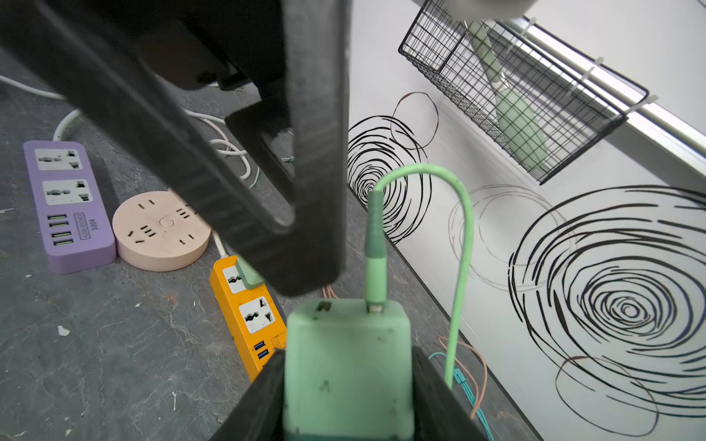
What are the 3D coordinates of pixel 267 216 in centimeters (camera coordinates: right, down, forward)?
(-1.7, 0.0, 5.4)

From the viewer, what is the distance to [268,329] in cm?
29.1

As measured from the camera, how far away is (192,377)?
0.253 meters

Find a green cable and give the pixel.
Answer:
(468, 237)

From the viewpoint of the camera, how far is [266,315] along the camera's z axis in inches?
11.90

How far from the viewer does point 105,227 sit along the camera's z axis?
27.0cm

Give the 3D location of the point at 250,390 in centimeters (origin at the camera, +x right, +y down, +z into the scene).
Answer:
(-2.7, 4.6, 7.1)

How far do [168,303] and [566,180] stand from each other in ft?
1.979

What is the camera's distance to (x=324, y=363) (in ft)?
0.253

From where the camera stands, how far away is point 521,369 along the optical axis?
483mm

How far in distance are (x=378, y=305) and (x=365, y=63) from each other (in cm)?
68.4

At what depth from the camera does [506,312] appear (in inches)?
19.31

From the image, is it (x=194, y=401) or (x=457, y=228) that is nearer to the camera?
(x=194, y=401)

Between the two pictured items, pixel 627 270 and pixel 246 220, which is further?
pixel 627 270

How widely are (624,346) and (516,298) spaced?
0.147 m

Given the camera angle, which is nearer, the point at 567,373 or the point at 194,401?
the point at 194,401

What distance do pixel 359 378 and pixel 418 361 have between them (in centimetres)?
2.1

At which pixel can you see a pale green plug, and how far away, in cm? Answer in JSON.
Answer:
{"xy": [348, 367], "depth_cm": 7.7}

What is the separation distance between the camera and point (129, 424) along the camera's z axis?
0.698ft
